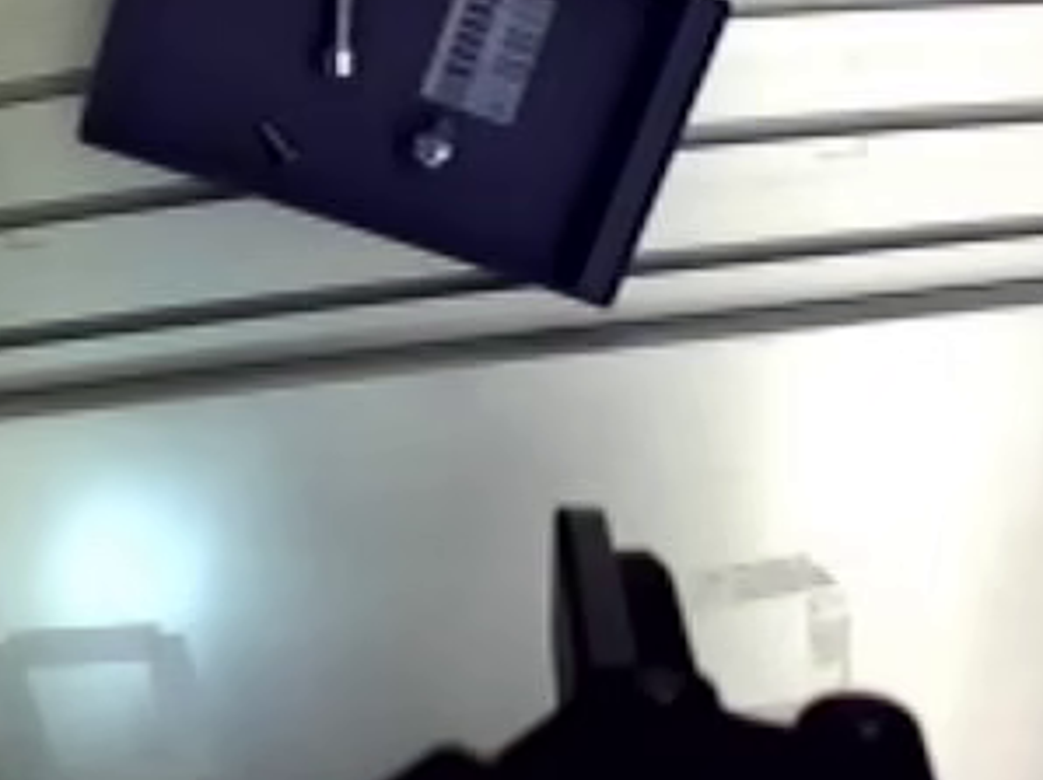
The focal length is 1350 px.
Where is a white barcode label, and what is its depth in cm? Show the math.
Location: (495, 22)
Edge pixels: (442, 33), (532, 63)
Size in pixels = √((532 - 442)² + (63 - 33)²) = 95 px
Actual size ≈ 3.5 cm
Depth = focal length × actual size / size in pixels = 1350 × 3.5 / 95 = 49.7 cm
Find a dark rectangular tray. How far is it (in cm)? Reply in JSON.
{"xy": [537, 201], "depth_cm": 51.1}
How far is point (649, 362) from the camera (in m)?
0.537
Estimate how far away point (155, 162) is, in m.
0.477
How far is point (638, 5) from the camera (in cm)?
48.3
